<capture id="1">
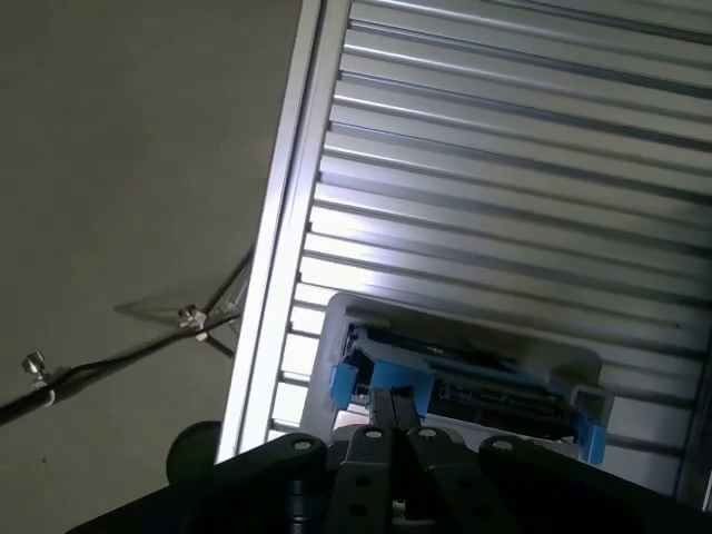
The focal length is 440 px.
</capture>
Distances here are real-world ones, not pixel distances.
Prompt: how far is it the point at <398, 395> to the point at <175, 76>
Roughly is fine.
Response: 1260 millimeters

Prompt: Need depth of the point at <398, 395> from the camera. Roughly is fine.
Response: 157 millimeters

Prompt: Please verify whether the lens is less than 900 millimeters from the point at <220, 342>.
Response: nope

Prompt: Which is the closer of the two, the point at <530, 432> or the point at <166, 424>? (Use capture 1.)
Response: the point at <530, 432>

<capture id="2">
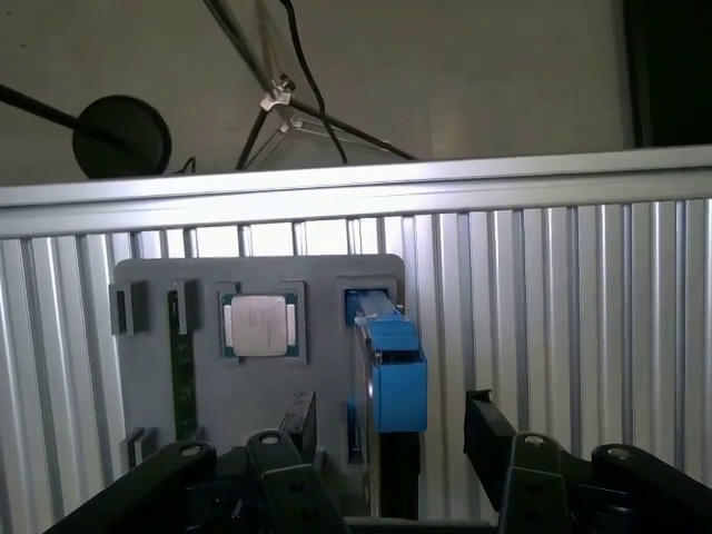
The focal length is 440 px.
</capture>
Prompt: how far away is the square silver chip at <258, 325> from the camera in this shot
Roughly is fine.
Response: 302 millimeters

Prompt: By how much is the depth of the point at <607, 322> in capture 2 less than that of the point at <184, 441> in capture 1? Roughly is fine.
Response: 856 millimeters

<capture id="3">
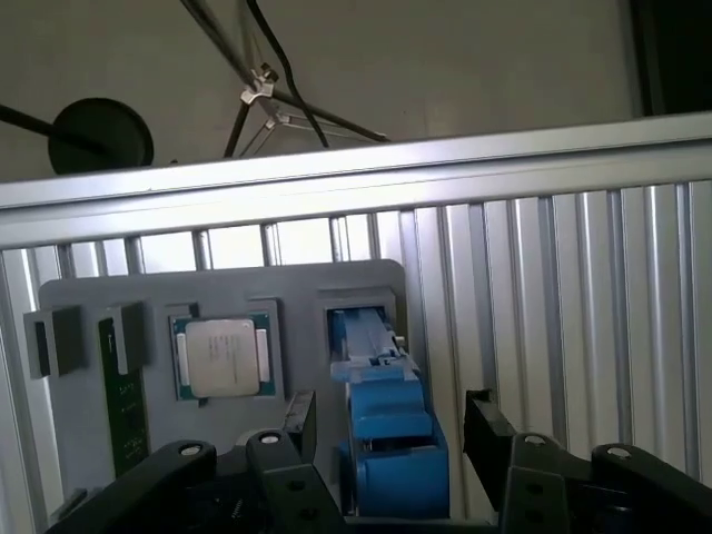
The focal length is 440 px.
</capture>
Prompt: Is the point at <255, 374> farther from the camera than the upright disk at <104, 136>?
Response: nope

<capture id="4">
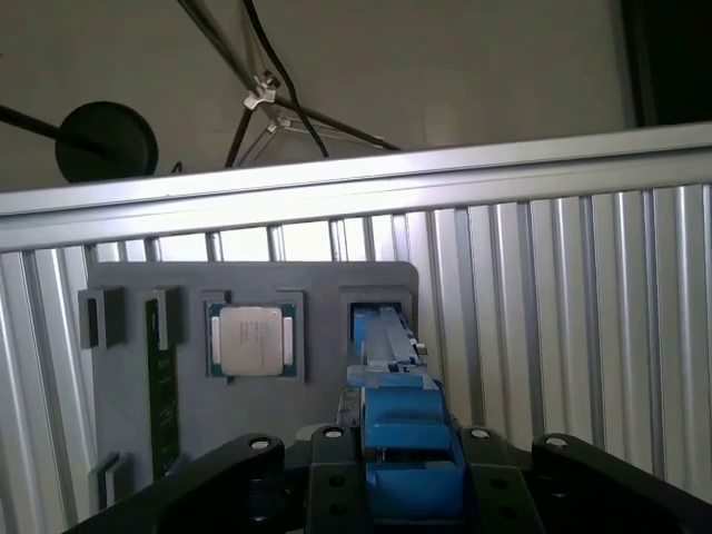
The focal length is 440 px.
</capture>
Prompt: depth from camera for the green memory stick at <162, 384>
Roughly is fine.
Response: 266 millimeters

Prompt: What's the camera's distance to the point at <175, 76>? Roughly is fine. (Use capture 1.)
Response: 1166 millimeters

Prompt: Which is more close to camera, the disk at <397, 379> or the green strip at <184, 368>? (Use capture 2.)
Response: the disk

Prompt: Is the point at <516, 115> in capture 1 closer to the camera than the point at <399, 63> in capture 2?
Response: yep

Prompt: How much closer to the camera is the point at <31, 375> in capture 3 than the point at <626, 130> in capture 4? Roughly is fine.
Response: 56 millimeters

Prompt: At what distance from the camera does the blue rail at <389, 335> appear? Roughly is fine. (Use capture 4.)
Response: 188 millimeters

